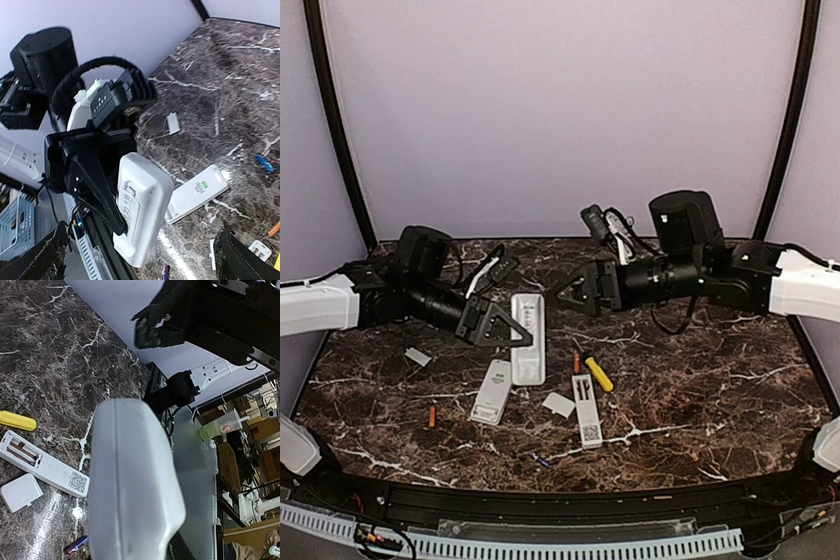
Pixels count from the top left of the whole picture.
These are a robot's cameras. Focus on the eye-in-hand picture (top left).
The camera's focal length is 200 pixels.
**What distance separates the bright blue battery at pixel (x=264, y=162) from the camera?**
about 30.2 cm

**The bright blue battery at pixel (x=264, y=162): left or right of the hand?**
right

